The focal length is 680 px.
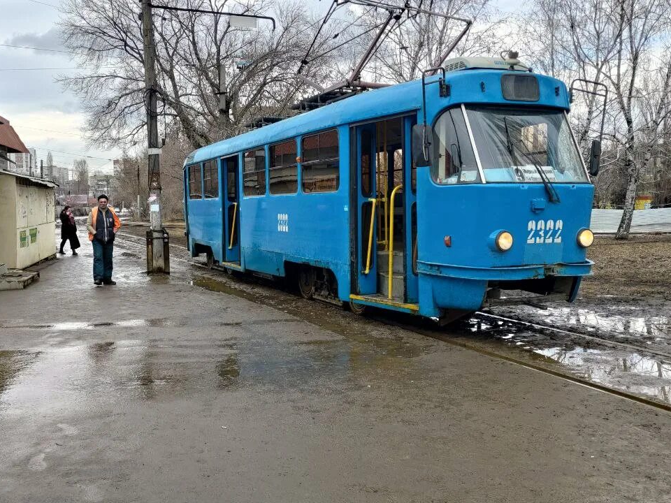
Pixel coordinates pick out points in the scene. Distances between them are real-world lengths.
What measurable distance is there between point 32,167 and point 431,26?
2587 cm

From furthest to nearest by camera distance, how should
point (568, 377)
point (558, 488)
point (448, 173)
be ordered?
point (448, 173), point (568, 377), point (558, 488)

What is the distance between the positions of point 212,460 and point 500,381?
2.96 meters

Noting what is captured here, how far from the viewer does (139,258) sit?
20.2 m

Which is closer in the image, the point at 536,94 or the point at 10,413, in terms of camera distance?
the point at 10,413

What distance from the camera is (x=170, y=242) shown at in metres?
28.4

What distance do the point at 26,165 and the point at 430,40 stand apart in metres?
32.7

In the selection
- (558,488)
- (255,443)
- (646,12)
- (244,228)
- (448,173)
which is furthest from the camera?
(646,12)

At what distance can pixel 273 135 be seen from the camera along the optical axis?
11.5 m

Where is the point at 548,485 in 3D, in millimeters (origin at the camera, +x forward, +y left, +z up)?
(3939, -1228, -1354)

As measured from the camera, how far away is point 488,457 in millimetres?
4383

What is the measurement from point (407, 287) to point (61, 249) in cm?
1703

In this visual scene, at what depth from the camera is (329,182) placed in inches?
377

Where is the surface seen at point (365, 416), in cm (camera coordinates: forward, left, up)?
(518, -23, -126)

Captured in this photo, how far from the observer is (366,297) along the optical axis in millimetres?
8965

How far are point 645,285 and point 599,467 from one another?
9122 millimetres

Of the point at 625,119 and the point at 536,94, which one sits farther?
the point at 625,119

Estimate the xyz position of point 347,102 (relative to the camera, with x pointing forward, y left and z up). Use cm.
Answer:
(929, -16, 205)

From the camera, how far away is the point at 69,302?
10.9 meters

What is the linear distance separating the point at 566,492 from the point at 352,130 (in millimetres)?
6048

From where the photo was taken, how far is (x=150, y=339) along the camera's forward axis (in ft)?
26.4

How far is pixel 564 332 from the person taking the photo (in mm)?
8324

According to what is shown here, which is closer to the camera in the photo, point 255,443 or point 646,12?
point 255,443
